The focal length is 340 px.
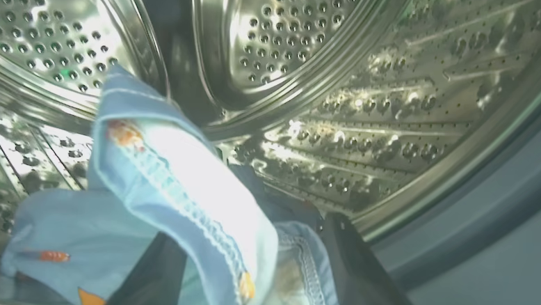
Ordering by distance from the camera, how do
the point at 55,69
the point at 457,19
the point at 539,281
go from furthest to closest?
1. the point at 55,69
2. the point at 457,19
3. the point at 539,281

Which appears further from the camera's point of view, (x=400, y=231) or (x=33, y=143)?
(x=33, y=143)

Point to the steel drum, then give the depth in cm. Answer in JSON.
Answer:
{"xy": [309, 24], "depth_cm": 38.2}

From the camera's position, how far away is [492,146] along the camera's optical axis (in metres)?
0.122

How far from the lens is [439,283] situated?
12.1cm

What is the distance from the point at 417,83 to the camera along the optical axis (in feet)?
0.997

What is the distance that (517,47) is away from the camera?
234 millimetres

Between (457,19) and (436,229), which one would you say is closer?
(436,229)

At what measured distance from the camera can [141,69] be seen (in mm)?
373

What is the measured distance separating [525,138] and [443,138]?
0.516 ft

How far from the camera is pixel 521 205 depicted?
10.7cm

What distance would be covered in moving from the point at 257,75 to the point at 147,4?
13.4 centimetres

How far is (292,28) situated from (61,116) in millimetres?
270

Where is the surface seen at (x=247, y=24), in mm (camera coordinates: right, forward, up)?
(-24, 372, 133)

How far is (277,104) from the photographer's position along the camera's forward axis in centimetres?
41.9

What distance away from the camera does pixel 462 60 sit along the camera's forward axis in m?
0.270

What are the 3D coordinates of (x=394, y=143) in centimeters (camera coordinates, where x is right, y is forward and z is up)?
(10.6, 29.6, 0.7)

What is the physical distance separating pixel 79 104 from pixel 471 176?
1.285 ft
